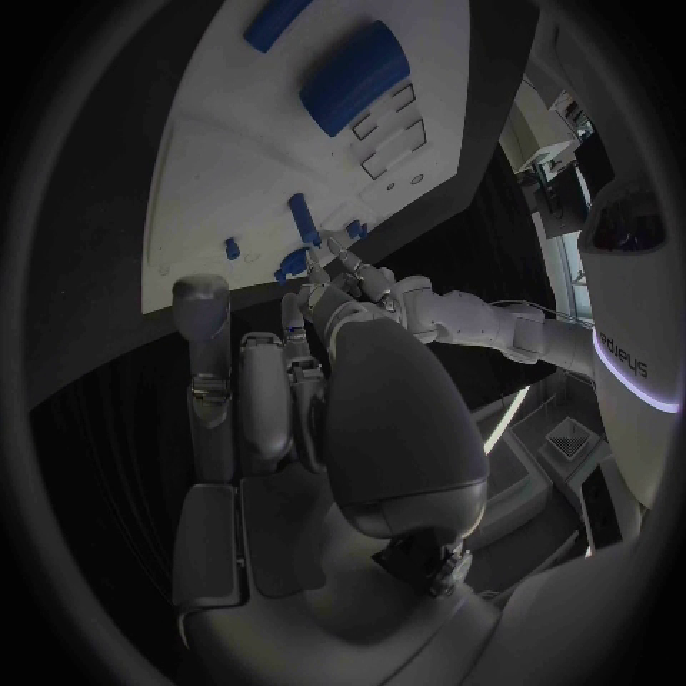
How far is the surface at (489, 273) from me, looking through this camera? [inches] 40.4 inches
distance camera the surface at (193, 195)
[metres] 0.093 metres
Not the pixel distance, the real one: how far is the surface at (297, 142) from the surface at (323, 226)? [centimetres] 15.0 centimetres
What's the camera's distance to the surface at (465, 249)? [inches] 40.0 inches
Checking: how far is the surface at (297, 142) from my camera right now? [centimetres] 11.6 centimetres
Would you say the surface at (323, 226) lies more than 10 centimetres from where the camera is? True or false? true
